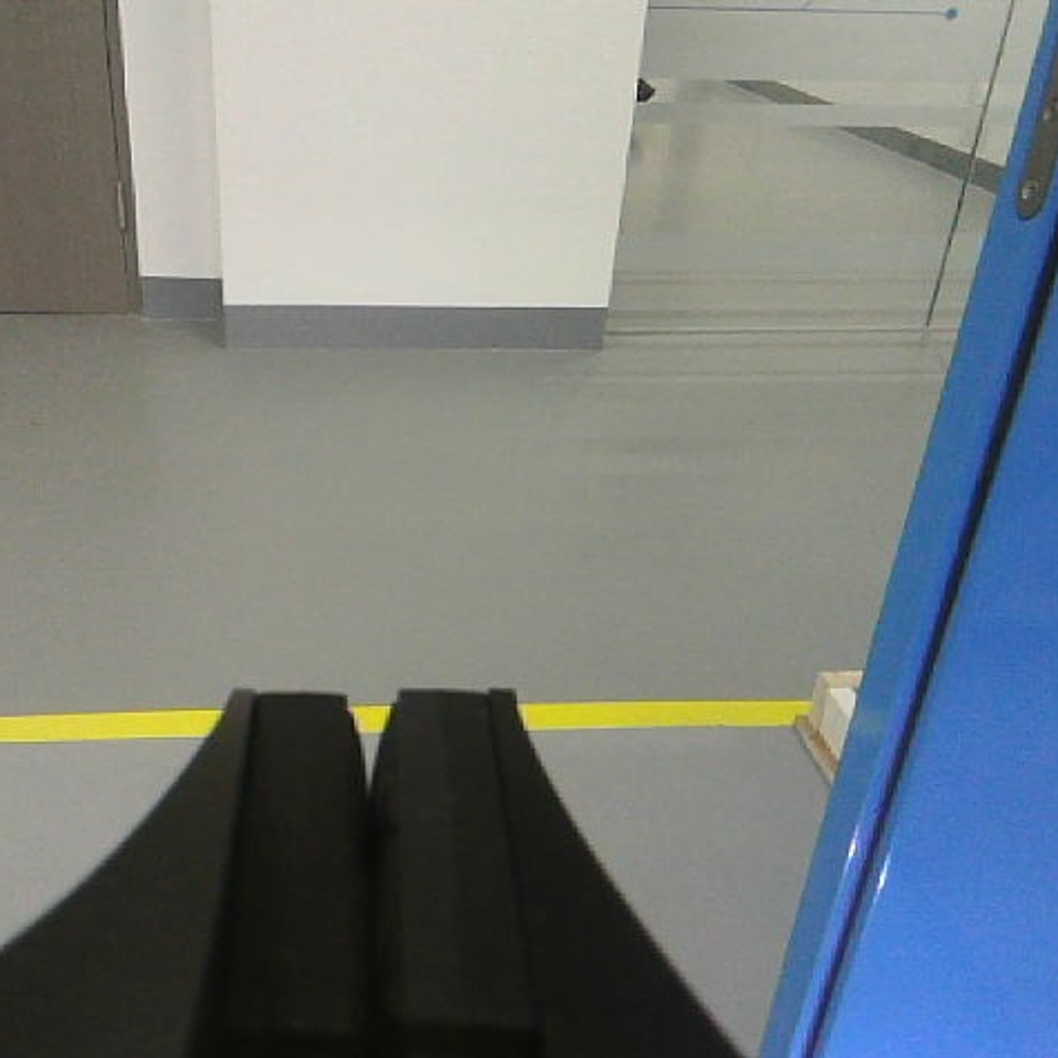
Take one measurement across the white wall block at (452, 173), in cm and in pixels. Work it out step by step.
Real size ≈ 96.1 cm
Edge pixels: (219, 173), (624, 173)
Apparent size = 624 - 219 = 405 px
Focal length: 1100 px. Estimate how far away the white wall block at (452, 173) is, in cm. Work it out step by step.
Depth = focal length × real size / apparent size = 1100 × 96.1 / 405 = 261.0 cm
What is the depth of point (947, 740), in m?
0.591
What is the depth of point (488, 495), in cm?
209.2
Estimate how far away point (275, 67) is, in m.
2.495
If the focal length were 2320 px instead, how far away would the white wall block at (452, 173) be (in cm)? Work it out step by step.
Depth = focal length × real size / apparent size = 2320 × 96.1 / 405 = 550.5 cm
